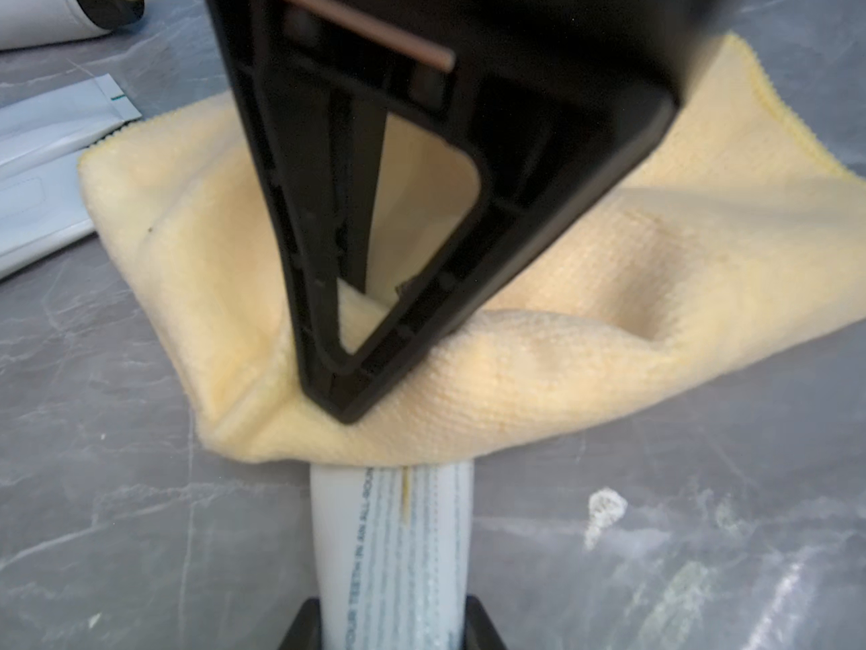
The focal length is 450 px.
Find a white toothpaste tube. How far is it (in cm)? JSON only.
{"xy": [391, 517], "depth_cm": 9.8}
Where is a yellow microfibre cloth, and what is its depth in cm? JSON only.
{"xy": [740, 249], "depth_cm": 10.0}
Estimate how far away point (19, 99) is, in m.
0.222
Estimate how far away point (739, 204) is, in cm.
12.0
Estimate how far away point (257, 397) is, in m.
0.103
